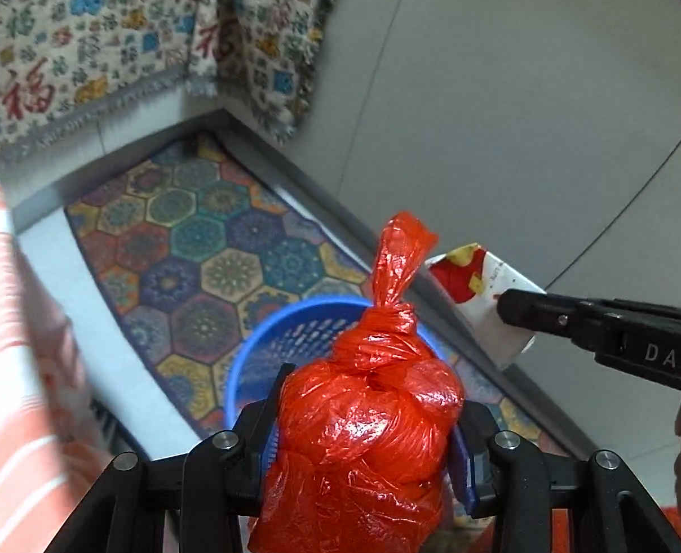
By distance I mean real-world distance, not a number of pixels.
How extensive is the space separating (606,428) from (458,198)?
0.520 metres

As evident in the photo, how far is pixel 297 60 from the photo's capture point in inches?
20.93

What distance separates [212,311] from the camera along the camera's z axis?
0.619 meters

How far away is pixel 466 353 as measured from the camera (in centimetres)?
66.0

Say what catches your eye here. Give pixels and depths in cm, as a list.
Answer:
- cup [480,290]: 17.3 cm
- blue perforated basket [277,346]: 42.1 cm
- knotted red plastic bag [362,453]: 7.4 cm

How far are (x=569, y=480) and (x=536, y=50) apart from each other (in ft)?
1.471

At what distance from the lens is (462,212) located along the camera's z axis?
51.6cm

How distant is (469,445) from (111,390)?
2.037 feet

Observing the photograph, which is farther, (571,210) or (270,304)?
(270,304)

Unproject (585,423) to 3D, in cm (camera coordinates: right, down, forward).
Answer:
(46.9, 28.1, 50.6)

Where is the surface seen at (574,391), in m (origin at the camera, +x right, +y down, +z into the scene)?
(0.420, 0.205, 0.501)

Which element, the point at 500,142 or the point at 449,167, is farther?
the point at 449,167

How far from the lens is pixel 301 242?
2.487ft

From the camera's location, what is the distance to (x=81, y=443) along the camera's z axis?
7.48 inches

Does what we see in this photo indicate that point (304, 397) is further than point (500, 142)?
No

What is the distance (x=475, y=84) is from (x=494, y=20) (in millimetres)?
98

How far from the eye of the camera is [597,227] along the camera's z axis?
364 mm

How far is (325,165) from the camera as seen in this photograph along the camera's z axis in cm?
67.9
